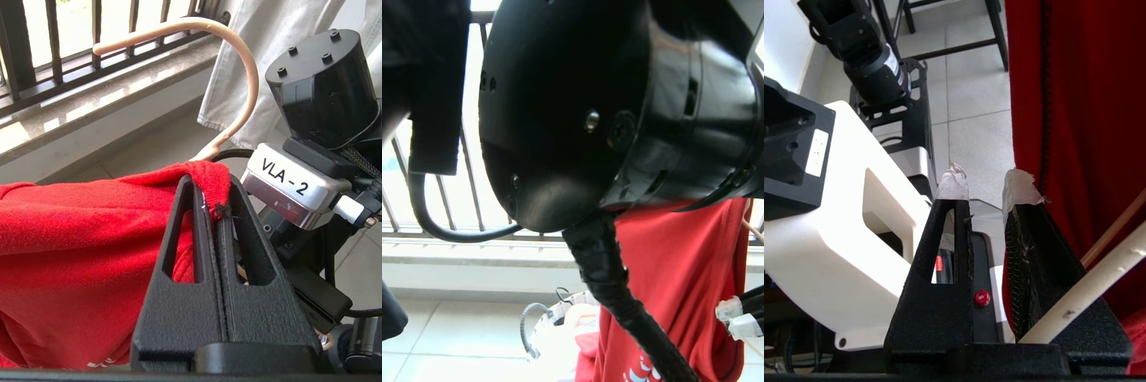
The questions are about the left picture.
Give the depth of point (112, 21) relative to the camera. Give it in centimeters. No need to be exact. Roughly 103 centimeters.
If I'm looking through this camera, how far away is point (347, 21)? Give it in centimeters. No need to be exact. Roughly 66 centimeters.
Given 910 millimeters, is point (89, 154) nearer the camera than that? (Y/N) N.
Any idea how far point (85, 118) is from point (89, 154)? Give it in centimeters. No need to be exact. Roughly 18 centimeters.
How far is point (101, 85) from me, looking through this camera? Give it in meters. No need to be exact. Roughly 1.09 meters.
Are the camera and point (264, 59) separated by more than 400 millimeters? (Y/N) Y.
